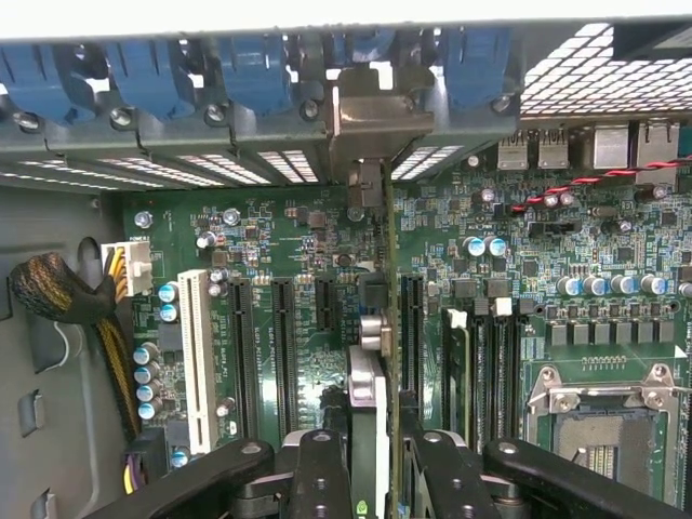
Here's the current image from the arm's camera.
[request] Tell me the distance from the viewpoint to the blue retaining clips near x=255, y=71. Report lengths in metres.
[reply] ~0.079 metres.
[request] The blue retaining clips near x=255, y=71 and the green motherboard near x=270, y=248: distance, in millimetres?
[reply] ~129 millimetres.
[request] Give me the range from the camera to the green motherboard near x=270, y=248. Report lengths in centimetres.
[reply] ~20.3 centimetres.
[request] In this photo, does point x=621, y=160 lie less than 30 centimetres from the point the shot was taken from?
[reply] Yes.
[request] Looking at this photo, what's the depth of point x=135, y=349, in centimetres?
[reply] ~20.6 centimetres.
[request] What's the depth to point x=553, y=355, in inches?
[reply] ~8.2 inches.
